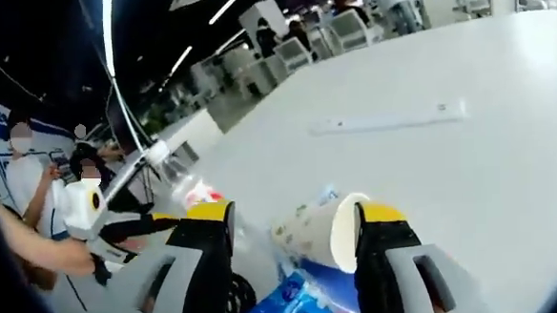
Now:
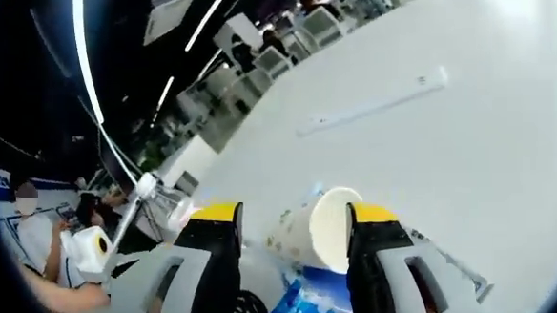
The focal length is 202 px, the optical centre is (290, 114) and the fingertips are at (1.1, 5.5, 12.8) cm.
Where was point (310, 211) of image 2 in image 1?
[333, 210]
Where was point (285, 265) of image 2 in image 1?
[284, 256]
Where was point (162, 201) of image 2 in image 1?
[161, 168]
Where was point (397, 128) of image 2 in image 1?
[412, 148]
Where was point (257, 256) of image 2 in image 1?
[256, 244]
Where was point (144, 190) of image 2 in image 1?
[156, 157]
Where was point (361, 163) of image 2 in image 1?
[374, 174]
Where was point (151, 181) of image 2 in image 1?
[164, 151]
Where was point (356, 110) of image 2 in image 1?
[373, 121]
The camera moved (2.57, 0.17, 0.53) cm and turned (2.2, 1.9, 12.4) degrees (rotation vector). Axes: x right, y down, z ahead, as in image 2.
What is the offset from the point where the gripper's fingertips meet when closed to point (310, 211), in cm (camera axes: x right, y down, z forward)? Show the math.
In image 1: (333, 210)
Lens distortion: too large to triangulate
Depth by eye ~ 12.1 cm
Right of the camera ~ 1.3 cm
Down from the camera ~ 6.3 cm
From the fingertips = (right, down, depth) - fingertips = (1.3, 6.3, 12.1) - (1.1, 5.5, 12.8) = (0.2, 0.8, -0.7) cm
Between the fingers? yes
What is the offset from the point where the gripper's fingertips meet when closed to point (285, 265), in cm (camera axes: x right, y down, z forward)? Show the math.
In image 1: (284, 256)
Lens distortion: too large to triangulate
Depth by eye ~ 17.3 cm
Right of the camera ~ -0.5 cm
Down from the camera ~ 16.3 cm
From the fingertips = (right, down, depth) - fingertips = (-0.5, 16.3, 17.3) - (1.1, 5.5, 12.8) = (-1.6, 10.8, 4.5) cm
Between the fingers? no
